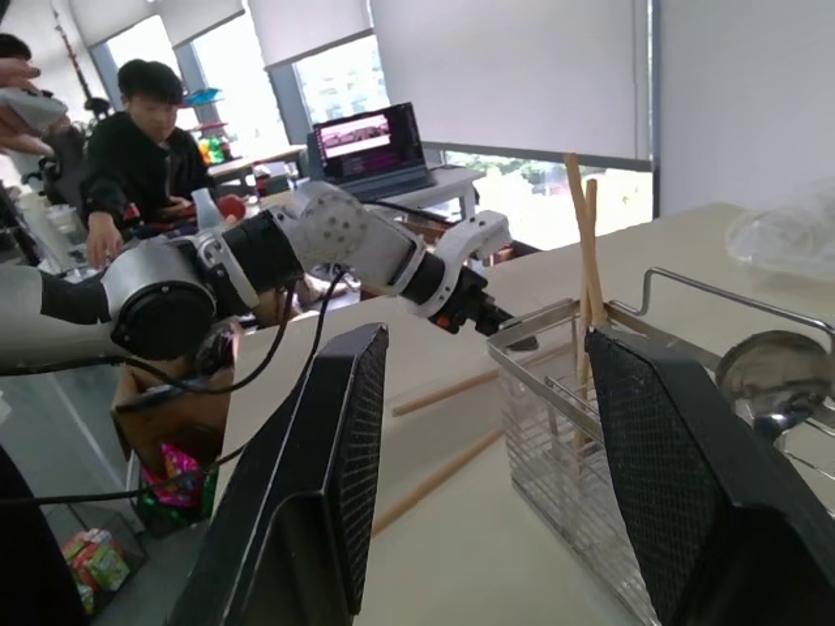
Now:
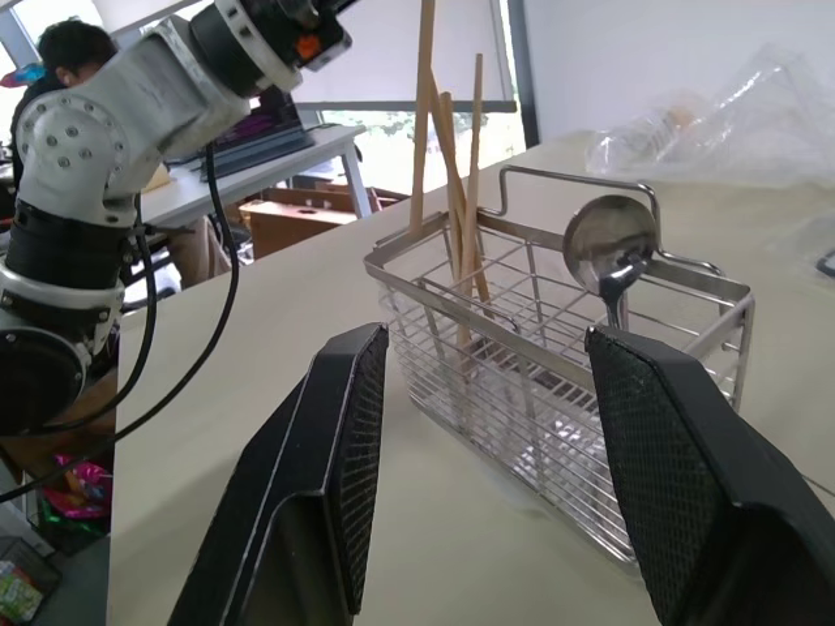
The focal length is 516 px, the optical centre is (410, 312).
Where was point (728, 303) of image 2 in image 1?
out of view
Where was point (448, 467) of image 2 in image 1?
[545, 569]
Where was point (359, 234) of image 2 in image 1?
hidden
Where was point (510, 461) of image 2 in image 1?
[614, 580]
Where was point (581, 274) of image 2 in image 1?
[734, 410]
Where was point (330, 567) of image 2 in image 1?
on the gripper
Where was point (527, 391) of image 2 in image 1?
hidden
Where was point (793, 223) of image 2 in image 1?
out of view
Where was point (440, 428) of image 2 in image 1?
[540, 521]
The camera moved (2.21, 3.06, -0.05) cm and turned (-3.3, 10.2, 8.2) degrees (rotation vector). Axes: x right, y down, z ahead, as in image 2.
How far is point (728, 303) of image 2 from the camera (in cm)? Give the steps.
Same point in image 1: out of view, so can't triangulate
Estimated depth ≈ 22.3 cm
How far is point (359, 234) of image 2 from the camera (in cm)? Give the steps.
Same point in image 1: hidden, so can't triangulate
Estimated depth ≈ 72.9 cm
